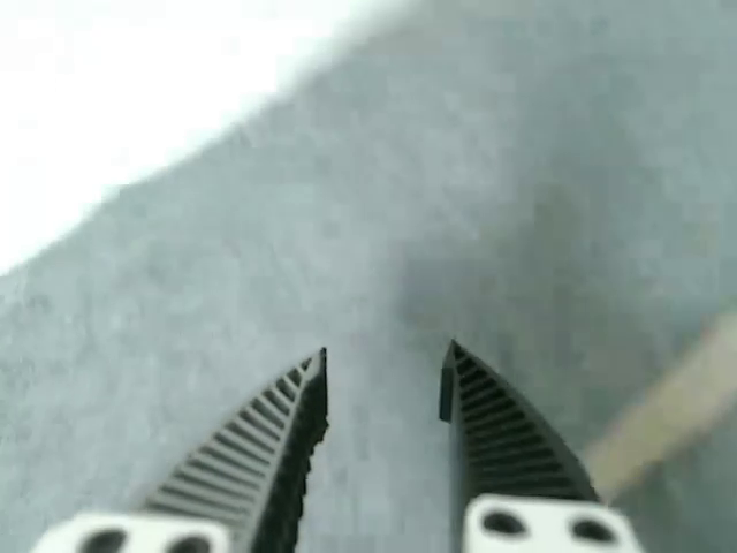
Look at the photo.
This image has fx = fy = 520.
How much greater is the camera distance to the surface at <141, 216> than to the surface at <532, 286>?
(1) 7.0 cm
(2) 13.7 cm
(1)

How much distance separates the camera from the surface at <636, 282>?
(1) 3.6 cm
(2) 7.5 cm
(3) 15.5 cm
(3)

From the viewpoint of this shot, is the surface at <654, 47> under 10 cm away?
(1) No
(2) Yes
(1)

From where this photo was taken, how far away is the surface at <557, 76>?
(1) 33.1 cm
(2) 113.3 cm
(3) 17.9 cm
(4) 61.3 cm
(3)

